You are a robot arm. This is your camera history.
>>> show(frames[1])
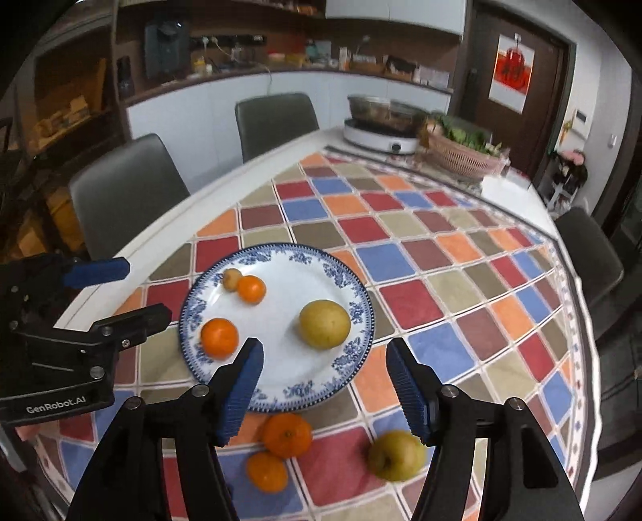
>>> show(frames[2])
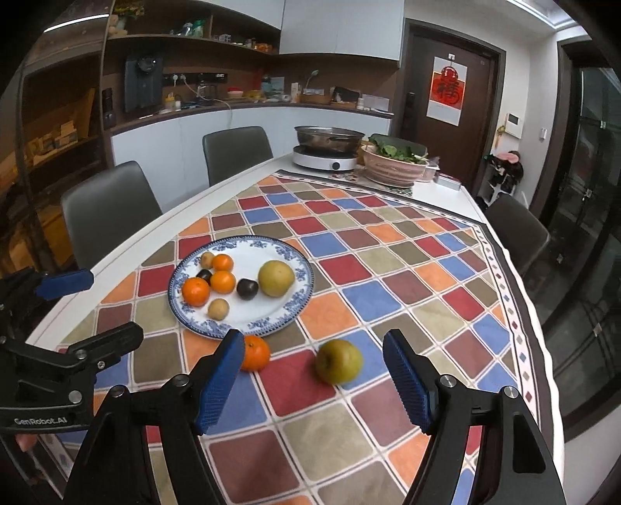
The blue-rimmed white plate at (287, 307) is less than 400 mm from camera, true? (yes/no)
yes

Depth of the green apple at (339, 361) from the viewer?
215 mm

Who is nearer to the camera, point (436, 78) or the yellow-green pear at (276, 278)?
the yellow-green pear at (276, 278)

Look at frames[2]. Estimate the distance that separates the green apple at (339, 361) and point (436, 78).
2485 mm

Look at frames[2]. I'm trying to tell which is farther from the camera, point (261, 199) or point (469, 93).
point (469, 93)

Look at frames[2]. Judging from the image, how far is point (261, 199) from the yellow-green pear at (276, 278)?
352 mm

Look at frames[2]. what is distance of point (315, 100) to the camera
1720 mm

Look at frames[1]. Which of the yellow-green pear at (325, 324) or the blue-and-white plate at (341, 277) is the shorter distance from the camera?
the yellow-green pear

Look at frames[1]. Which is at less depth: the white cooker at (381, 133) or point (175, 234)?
point (175, 234)

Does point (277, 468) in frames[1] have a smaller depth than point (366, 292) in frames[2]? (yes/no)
yes

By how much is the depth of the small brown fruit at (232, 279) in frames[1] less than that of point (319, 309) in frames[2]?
44 mm

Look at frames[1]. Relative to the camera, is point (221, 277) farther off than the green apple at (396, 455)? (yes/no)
yes

